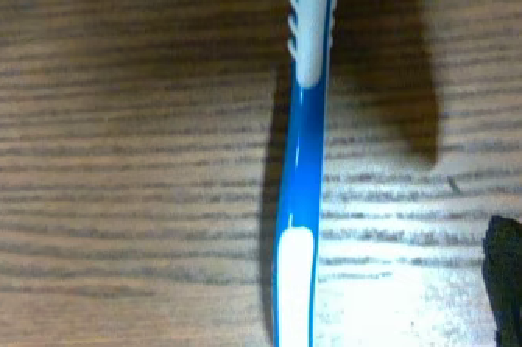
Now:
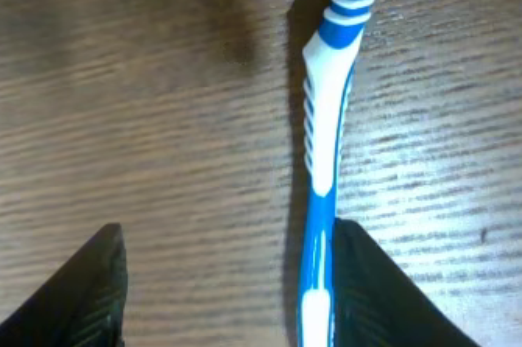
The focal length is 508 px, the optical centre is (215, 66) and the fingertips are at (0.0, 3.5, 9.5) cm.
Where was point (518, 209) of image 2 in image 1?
[501, 151]
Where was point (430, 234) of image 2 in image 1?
[395, 175]
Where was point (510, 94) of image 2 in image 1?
out of view
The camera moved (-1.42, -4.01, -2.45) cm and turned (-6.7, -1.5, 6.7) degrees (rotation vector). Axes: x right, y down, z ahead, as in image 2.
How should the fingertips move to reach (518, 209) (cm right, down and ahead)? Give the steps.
Same point in image 1: (501, 151)
Lens distortion: small
Corrected for the turn = (501, 151) rotated by (6.7, 1.5, -6.7) degrees = (521, 57)
Shift in y = 57 - 209 = -152 px
Pixels from centre = 57 - 66 = -9 px
Depth = (focal length * move down - pixels from centre * move ahead) / shift = (508 * (-4.01) - (-9) * (-2.45)) / (-152) = (-2037.08 - 22.05) / (-152) = -2059.13 / (-152) = 13.5 cm
Right of the camera = (x - centre x) * depth / focal length = (518 - 215) * 13.5 / 508 = 8.1 cm
Down from the camera = (y - centre y) * depth / focal length = (209 - 66) * 13.5 / 508 = 3.8 cm
Offset = (right, down, depth) - fingertips = (8.1, 3.8, 13.5) - (0.0, 3.5, 9.5) = (8.1, 0.3, 4.0) cm
Between the fingers? no
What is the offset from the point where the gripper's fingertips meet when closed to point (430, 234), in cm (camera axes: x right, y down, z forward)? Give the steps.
Same point in image 1: (395, 175)
Lens distortion: small
Corrected for the turn = (395, 175) rotated by (6.7, 1.5, -6.7) degrees = (415, 93)
Shift in y = 93 - 234 = -141 px
Pixels from centre = 93 - 66 = 27 px
Depth = (focal length * move down - pixels from centre * move ahead) / shift = (508 * (-4.01) - 27 * (-2.45)) / (-141) = (-2037.08 - (-66.15)) / (-141) = -1970.93 / (-141) = 14.0 cm
Right of the camera = (x - centre x) * depth / focal length = (430 - 215) * 14.0 / 508 = 5.9 cm
Down from the camera = (y - centre y) * depth / focal length = (234 - 66) * 14.0 / 508 = 4.6 cm
Offset = (right, down, depth) - fingertips = (5.9, 4.6, 14.0) - (0.0, 3.5, 9.5) = (5.9, 1.1, 4.5) cm
Between the fingers? no
